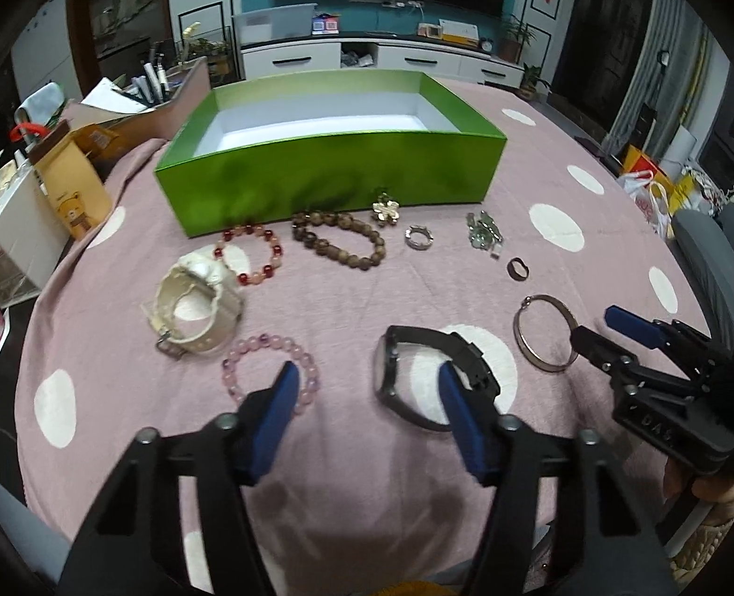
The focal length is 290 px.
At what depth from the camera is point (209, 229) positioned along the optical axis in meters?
0.212

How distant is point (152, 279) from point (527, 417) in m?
0.296

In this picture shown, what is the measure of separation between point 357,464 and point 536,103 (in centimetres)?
310.3

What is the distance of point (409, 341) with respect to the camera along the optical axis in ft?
0.553

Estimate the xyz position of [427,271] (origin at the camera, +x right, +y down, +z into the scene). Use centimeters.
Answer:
(4.4, -1.9, 20.7)

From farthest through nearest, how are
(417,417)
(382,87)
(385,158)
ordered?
(382,87) → (385,158) → (417,417)

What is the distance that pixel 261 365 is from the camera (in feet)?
0.535

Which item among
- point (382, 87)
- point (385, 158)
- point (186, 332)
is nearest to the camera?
point (186, 332)

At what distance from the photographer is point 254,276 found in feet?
0.627

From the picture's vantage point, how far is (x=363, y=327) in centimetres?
18.1

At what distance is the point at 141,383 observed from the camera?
0.477ft

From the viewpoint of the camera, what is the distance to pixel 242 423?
0.074 metres

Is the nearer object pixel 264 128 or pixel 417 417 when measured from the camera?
pixel 417 417

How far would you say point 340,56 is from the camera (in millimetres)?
1319

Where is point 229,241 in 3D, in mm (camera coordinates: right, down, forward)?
(-113, -46, 214)

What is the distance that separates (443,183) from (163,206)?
0.279 m

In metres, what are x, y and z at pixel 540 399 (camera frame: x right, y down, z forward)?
(0.114, 0.068, 0.157)

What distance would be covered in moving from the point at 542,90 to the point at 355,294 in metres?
3.146

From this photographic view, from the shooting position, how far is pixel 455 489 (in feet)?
0.423

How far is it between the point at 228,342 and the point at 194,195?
114 millimetres

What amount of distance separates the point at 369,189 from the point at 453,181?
0.074 m

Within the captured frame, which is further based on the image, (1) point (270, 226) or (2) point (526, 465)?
(1) point (270, 226)

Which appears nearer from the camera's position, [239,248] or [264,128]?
[239,248]
